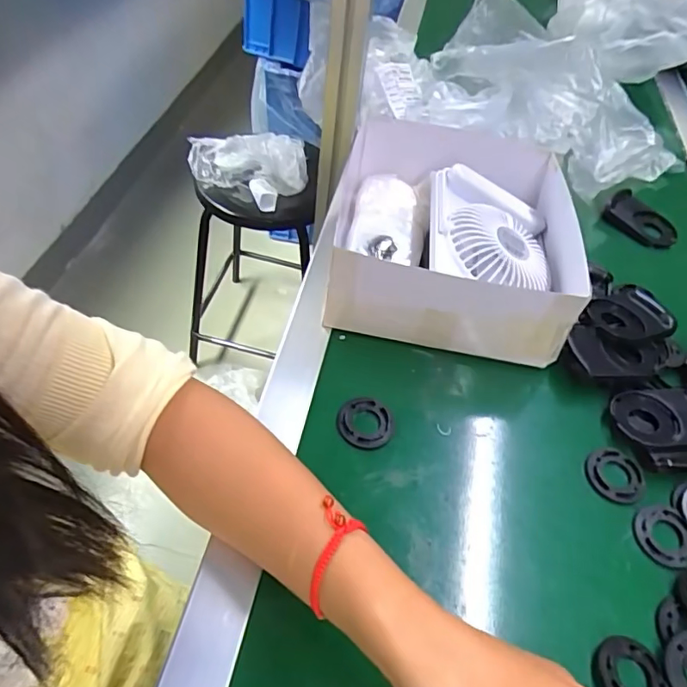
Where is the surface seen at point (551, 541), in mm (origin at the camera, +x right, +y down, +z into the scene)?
(146, 140, 372)

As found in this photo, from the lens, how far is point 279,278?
1.602m

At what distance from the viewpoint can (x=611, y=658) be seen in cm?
32.2

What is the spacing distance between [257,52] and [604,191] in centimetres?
108.8

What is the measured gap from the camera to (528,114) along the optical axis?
0.617m

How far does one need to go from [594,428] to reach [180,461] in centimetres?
32.2

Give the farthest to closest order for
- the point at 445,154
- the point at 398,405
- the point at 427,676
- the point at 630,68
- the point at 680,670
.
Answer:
the point at 630,68 > the point at 445,154 > the point at 398,405 > the point at 680,670 > the point at 427,676

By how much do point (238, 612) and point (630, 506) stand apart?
28.8cm

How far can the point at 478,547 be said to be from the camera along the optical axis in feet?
1.192

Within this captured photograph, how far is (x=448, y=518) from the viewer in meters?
0.373

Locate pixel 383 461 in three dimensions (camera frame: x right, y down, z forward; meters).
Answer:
(0.030, 0.088, 0.394)

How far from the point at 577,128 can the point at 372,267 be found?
0.347 metres

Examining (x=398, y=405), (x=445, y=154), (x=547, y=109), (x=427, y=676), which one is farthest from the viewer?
(x=547, y=109)

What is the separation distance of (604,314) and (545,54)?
0.317 m

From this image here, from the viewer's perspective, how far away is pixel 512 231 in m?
0.468

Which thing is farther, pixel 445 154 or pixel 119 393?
pixel 445 154

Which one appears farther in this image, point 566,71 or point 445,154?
point 566,71

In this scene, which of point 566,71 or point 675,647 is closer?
point 675,647

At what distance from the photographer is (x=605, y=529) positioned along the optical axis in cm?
37.9

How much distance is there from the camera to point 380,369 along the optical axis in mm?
450

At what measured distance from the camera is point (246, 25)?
50.26 inches

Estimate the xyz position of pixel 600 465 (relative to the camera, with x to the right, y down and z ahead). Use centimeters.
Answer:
(19.8, 9.4, 40.7)

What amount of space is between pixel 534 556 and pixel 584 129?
459 mm
